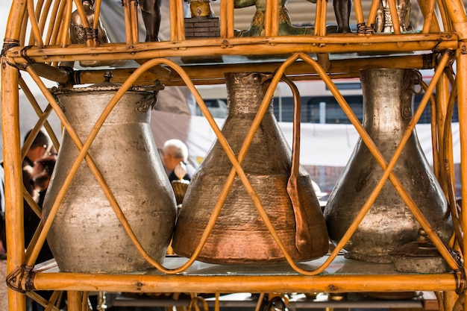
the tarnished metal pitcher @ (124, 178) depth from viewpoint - 1.55 metres.
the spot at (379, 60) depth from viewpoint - 1.72 metres.
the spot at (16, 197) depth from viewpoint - 1.52 metres.
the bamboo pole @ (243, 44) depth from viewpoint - 1.46 metres.
